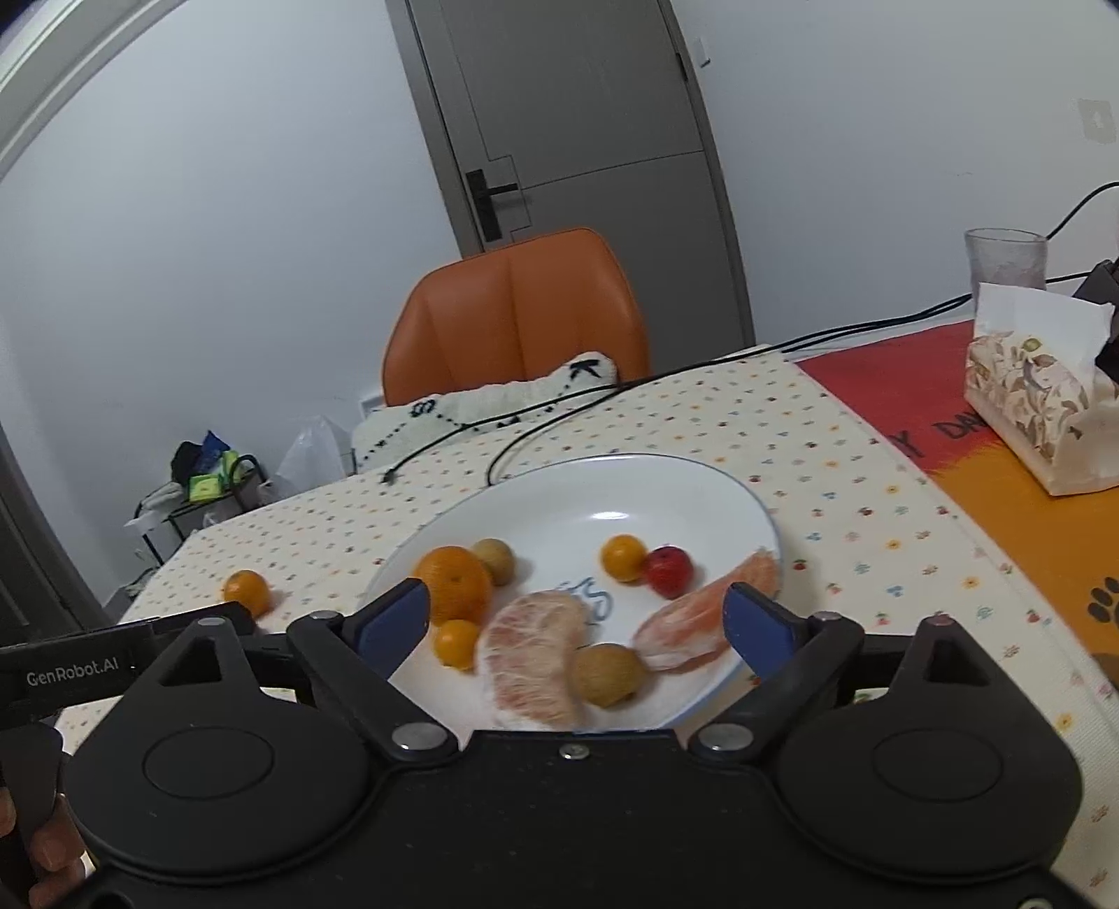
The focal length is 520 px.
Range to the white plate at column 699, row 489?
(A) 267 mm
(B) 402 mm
A
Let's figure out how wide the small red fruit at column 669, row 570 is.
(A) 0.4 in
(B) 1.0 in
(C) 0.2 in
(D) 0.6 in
B
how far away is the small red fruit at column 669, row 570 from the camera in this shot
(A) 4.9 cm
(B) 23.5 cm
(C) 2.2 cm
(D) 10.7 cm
B
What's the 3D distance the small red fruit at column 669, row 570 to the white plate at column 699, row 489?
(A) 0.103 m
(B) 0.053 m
B
